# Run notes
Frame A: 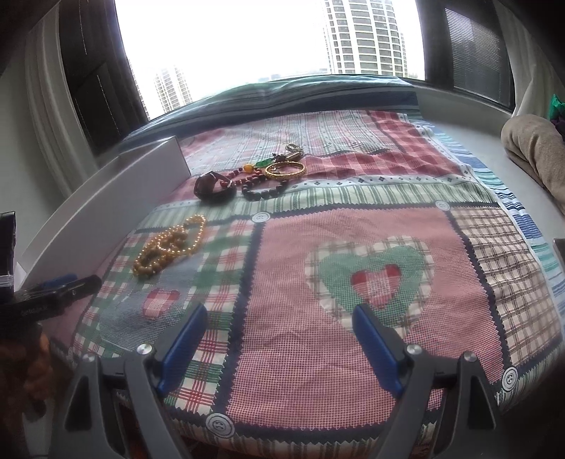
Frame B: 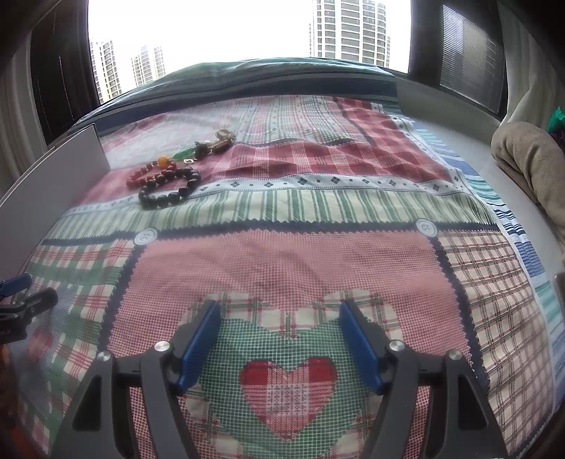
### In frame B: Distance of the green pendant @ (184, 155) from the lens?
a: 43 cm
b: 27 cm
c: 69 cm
b

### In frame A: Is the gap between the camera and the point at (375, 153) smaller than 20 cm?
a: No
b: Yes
a

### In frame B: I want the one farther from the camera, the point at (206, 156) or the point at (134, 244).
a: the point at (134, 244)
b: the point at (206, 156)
b

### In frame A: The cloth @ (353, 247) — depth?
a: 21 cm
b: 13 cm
a

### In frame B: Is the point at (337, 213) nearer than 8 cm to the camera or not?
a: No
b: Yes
a

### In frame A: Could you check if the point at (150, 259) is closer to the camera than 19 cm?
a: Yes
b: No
b

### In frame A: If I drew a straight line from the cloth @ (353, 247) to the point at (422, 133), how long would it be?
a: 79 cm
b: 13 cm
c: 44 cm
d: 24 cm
c

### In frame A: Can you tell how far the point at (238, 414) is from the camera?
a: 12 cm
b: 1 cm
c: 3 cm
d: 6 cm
a

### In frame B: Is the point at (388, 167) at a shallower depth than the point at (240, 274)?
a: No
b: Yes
a

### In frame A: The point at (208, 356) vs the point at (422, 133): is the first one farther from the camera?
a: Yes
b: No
b

